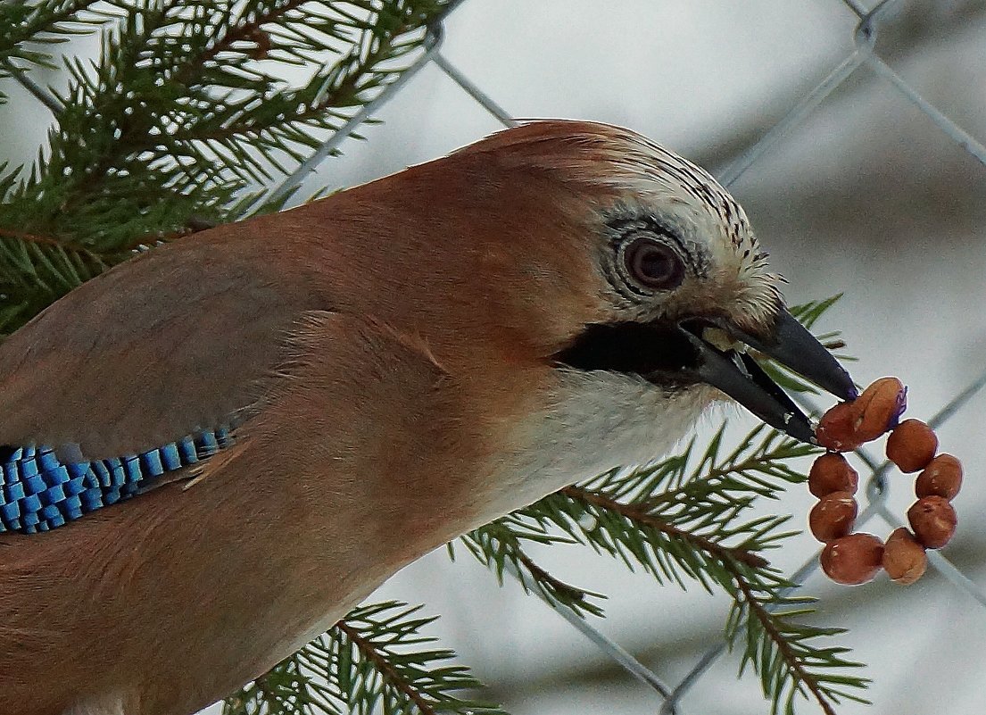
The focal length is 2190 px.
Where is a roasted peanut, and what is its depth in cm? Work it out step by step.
Position in the image: (853, 558)
Endpoints: (822, 568), (882, 549)
Span in pixels = sqrt((882 - 822)**2 + (568 - 549)**2) = 63 px
Actual span ~ 1.2 cm
Distance = focal length * actual span / span in pixels = 2190 * 1.2 / 63 = 41.7 cm
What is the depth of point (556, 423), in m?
0.422
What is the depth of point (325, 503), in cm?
41.1
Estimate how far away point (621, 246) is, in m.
0.418
